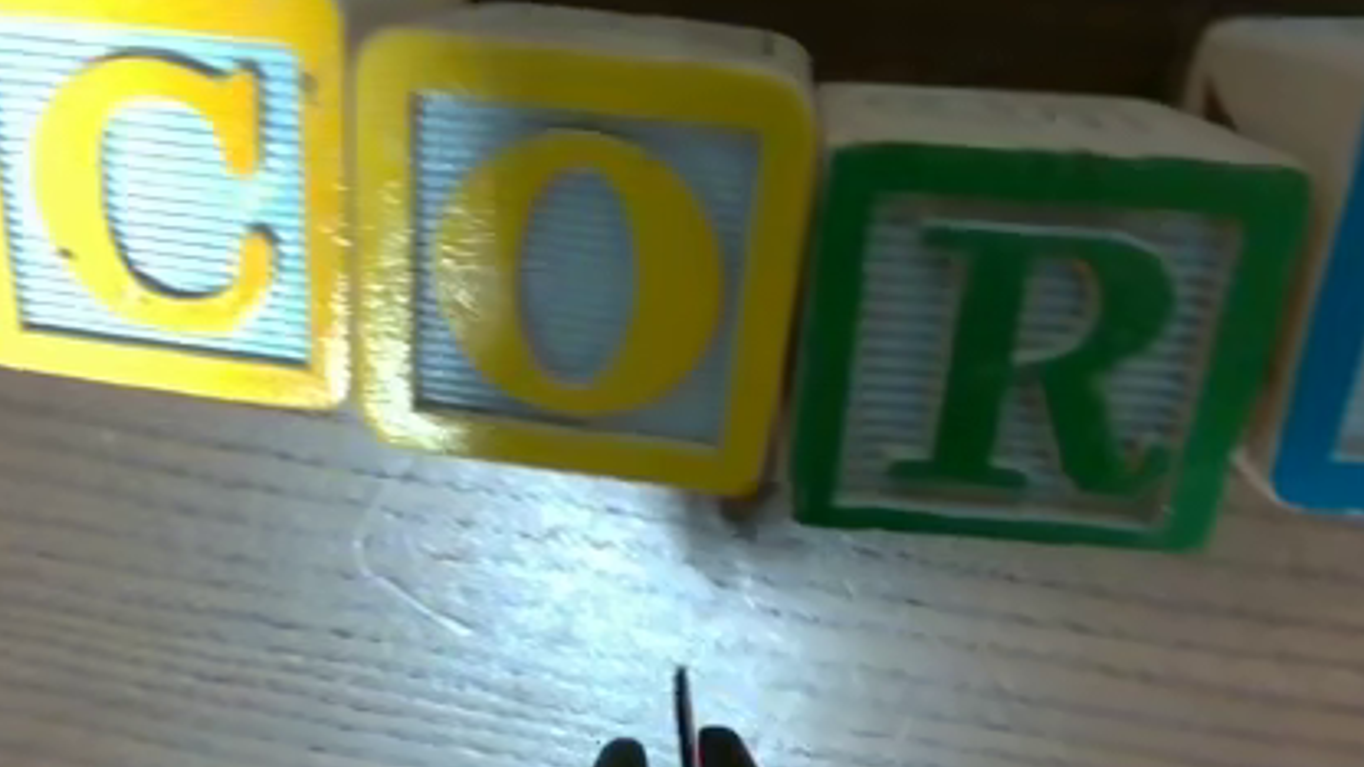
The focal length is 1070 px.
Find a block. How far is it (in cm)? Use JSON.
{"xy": [132, 70], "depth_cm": 7.0}
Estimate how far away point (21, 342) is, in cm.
7.9
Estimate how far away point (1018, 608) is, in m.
0.11
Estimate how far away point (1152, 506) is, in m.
0.07
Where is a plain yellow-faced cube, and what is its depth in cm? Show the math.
Pixel: (581, 175)
Edges: (359, 212), (798, 269)
Span in pixels = sqrt((798 - 359)**2 + (269 - 212)**2) = 443 px
Physical span ~ 3.0 cm
Depth = focal length * physical span / span in pixels = 1070 * 3.0 / 443 = 7.2 cm
